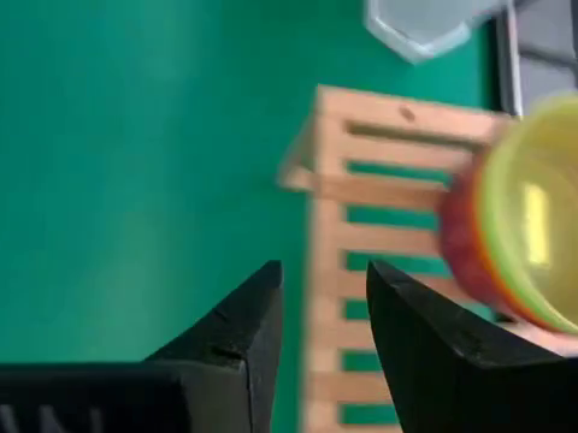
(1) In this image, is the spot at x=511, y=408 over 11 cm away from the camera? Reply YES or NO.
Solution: NO
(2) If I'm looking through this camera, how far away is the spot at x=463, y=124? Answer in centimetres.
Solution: 25.5 cm
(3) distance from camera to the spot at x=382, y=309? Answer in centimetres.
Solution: 9.3 cm
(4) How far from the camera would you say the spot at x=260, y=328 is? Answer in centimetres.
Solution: 6.7 cm
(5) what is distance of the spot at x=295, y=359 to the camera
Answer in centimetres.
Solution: 37.6 cm
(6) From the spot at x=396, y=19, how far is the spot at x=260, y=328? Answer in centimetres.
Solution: 45.6 cm
